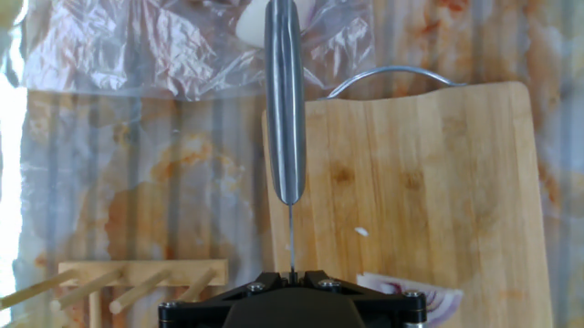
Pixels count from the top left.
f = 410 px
Prompt: How much distance separates the camera from point 54,60? (in meters)
Response: 0.403 m

Prompt: What is the true 3D distance from point 126,196 to point 59,228? (in meters)
Response: 0.074 m

Prompt: How far apart, point to point, are point 457,97 and point 526,116? (in meters)
Response: 0.062 m

Prompt: Give an estimate of the distance between point 170,57 and point 376,204. (in meters)
Response: 0.237 m

